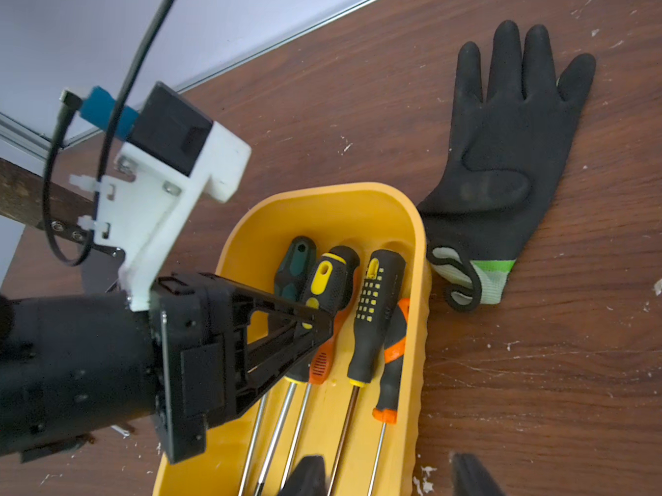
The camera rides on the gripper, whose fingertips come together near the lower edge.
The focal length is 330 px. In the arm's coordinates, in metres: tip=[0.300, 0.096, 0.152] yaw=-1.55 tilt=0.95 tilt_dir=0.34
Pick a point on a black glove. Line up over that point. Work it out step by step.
Black glove: at (504, 159)
Where the gripper would land: (468, 460)
Error right in the picture ≈ 0.050 m
Error up in the picture ≈ 0.194 m
Picture right, in the arm's axes = (cos(yaw), sin(yaw)) = (cos(-1.55), sin(-1.55)) = (0.021, -1.000)
Picture up, in the arm's axes = (-sin(yaw), cos(yaw)) = (1.000, 0.021)
Move = error right · picture right + error up · picture up = 0.050 · (0.021, -1.000) + 0.194 · (1.000, 0.021) = (0.195, -0.046) m
New position = tip + move = (0.300, 0.096) + (0.195, -0.046) = (0.495, 0.050) m
Distance to move = √(0.195² + (-0.046)²) = 0.200 m
Already lined up (within 0.02 m)? 0.200 ≥ 0.02, so no
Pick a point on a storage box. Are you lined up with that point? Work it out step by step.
Storage box: at (336, 205)
Where the gripper would land: (468, 460)
Error right in the picture ≈ -0.069 m
Error up in the picture ≈ 0.158 m
Picture right, in the arm's axes = (cos(yaw), sin(yaw)) = (cos(-1.55), sin(-1.55)) = (0.021, -1.000)
Picture up, in the arm's axes = (-sin(yaw), cos(yaw)) = (1.000, 0.021)
Move = error right · picture right + error up · picture up = -0.069 · (0.021, -1.000) + 0.158 · (1.000, 0.021) = (0.157, 0.072) m
New position = tip + move = (0.300, 0.096) + (0.157, 0.072) = (0.457, 0.168) m
Distance to move = √(0.157² + 0.072²) = 0.173 m
Lined up (within 0.02 m)? 0.173 ≥ 0.02, so no
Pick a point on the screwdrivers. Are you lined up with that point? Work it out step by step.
Screwdrivers: at (372, 307)
Where the gripper would land: (468, 460)
Error right in the picture ≈ -0.053 m
Error up in the picture ≈ 0.092 m
Picture right, in the arm's axes = (cos(yaw), sin(yaw)) = (cos(-1.55), sin(-1.55)) = (0.021, -1.000)
Picture up, in the arm's axes = (-sin(yaw), cos(yaw)) = (1.000, 0.021)
Move = error right · picture right + error up · picture up = -0.053 · (0.021, -1.000) + 0.092 · (1.000, 0.021) = (0.091, 0.055) m
New position = tip + move = (0.300, 0.096) + (0.091, 0.055) = (0.391, 0.151) m
Distance to move = √(0.091² + 0.055²) = 0.106 m
Lined up (within 0.02 m)? 0.106 ≥ 0.02, so no
